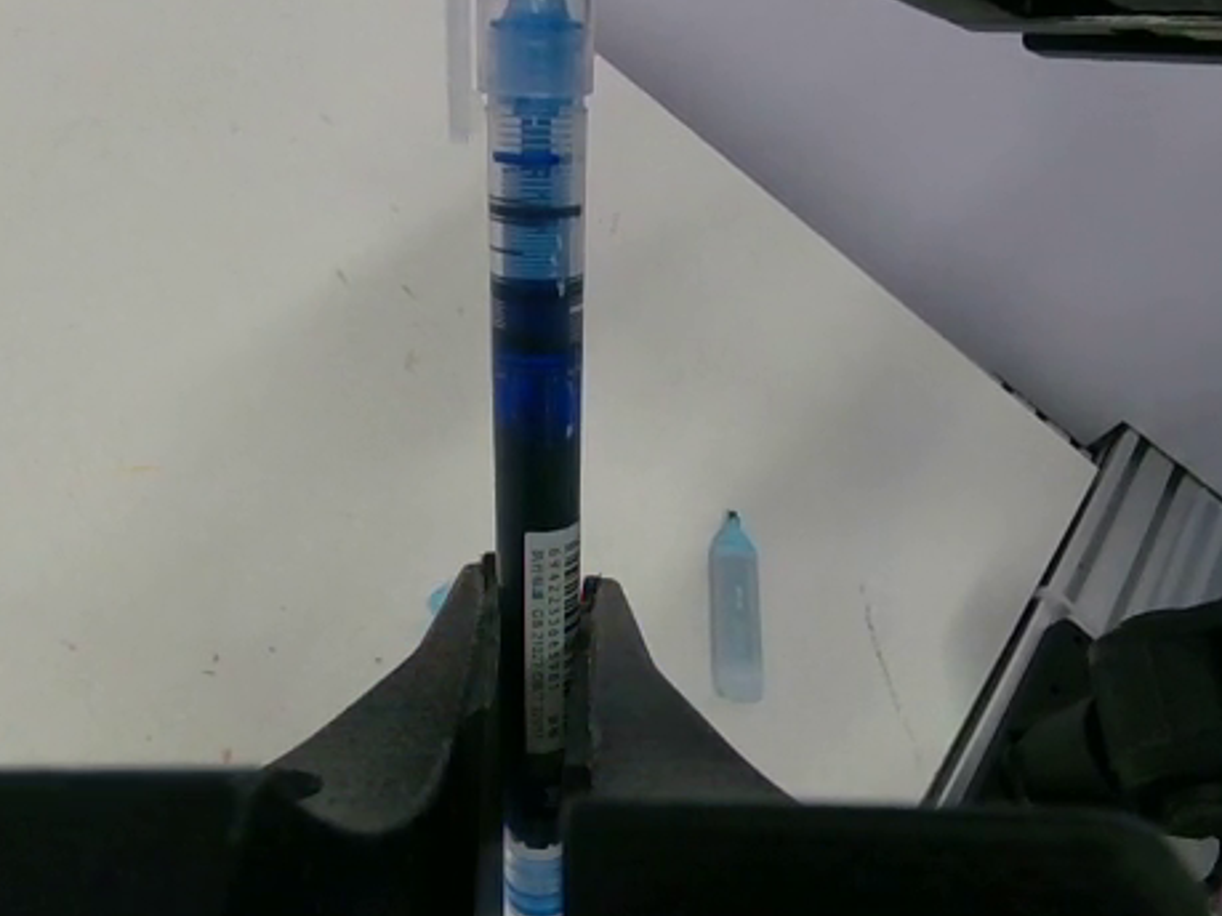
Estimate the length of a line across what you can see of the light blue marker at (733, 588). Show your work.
Actual size ≈ 10.0 cm
Edges: (731, 512), (738, 701)
Apparent size = √((738 − 731)² + (701 − 512)²) = 189 px
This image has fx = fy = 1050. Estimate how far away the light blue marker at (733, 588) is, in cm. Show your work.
Distance from the camera = focal length × actual size / apparent size = 1050 × 10.0 / 189 = 55.6 cm
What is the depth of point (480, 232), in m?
0.603
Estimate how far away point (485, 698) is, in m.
0.098
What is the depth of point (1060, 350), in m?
0.707
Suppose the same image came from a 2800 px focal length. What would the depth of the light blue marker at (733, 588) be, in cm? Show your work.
Distance from the camera = focal length × actual size / apparent size = 2800 × 10.0 / 189 = 148.1 cm
